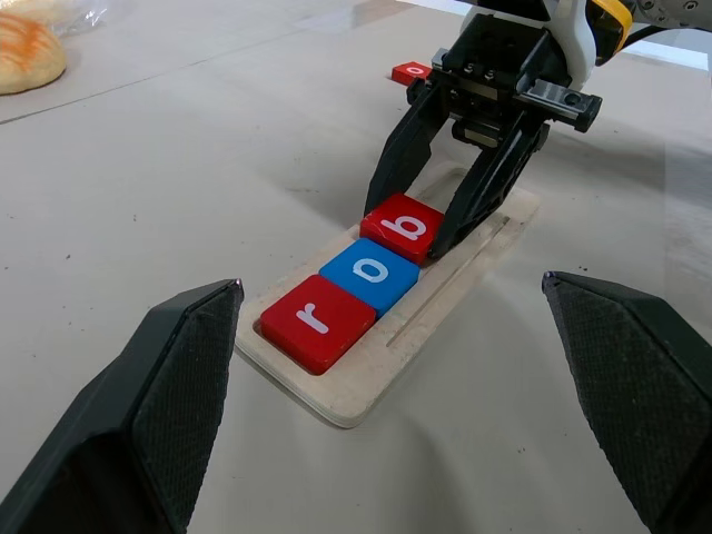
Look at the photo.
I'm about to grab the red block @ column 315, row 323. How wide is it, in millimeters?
That'd be about 32mm.

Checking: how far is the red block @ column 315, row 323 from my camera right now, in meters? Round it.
Somewhere near 0.15m.

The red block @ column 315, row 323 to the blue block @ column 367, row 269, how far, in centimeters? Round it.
roughly 3cm

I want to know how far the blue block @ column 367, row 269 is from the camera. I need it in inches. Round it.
7in or so.

